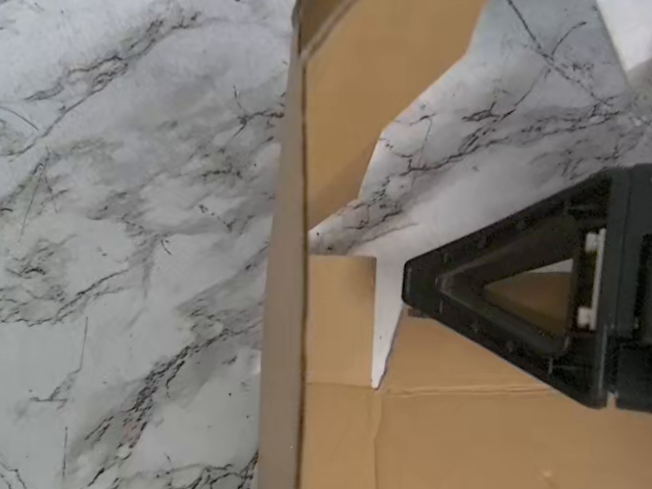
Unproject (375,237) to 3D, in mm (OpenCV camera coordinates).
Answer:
(22, -1, 307)

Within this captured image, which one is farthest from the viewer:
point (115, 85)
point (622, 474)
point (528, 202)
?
point (115, 85)

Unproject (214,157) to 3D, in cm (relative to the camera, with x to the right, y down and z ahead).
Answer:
(-5.6, -3.8, 32.7)

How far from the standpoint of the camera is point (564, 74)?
1.112ft

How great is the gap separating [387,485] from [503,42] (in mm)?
214

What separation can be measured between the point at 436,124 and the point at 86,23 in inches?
7.69

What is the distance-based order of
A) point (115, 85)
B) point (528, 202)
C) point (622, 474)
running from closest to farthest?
point (622, 474), point (528, 202), point (115, 85)

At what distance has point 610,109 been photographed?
330 mm

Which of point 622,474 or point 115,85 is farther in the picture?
point 115,85

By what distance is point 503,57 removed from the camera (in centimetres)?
34.4

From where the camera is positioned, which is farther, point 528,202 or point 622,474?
point 528,202

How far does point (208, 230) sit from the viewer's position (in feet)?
1.02

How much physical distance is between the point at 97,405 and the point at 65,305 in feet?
0.16

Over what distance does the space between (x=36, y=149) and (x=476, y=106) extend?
22.2 centimetres

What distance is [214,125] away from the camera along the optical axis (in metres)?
0.34

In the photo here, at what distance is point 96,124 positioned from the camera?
33.7 centimetres

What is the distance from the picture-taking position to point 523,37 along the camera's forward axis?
348 millimetres

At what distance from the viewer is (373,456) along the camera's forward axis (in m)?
0.26

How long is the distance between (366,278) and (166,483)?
4.66 inches

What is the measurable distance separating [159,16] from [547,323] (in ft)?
0.83

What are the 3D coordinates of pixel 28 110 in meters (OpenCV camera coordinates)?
(-0.157, -0.064, 0.343)

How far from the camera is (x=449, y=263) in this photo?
234 millimetres
